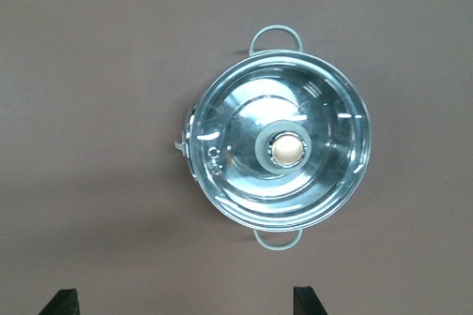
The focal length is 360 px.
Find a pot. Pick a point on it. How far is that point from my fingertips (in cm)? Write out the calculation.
Where the fingertips would meet: at (186, 293), depth ≈ 16.4 cm
Pot: at (276, 142), depth ≈ 43.4 cm
Ahead = object depth - fingertip depth = 43.4 - 16.4 = 27.0 cm
Right of the fingertips ≈ 8.9 cm
Down from the fingertips ≈ -8.3 cm
Distance = √(ahead² + right² + down²) = √(27.0² + 8.9² + (-8.3)²) = 29.6 cm
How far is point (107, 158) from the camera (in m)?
0.619
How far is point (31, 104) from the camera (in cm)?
60.6
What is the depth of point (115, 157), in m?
0.618
